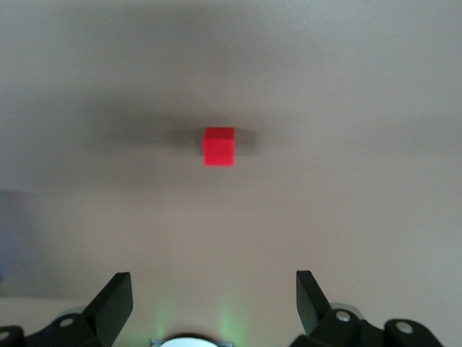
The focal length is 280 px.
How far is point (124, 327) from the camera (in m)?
0.601
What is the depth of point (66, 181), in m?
0.395
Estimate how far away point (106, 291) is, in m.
0.127
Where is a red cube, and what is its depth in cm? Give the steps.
Location: (219, 139)
Edge pixels: (219, 127), (219, 165)
Size in the image = 165 - 127 = 38 px
Real size ≈ 4.6 cm
Depth = focal length × real size / size in the image = 280 × 4.6 / 38 = 33.9 cm
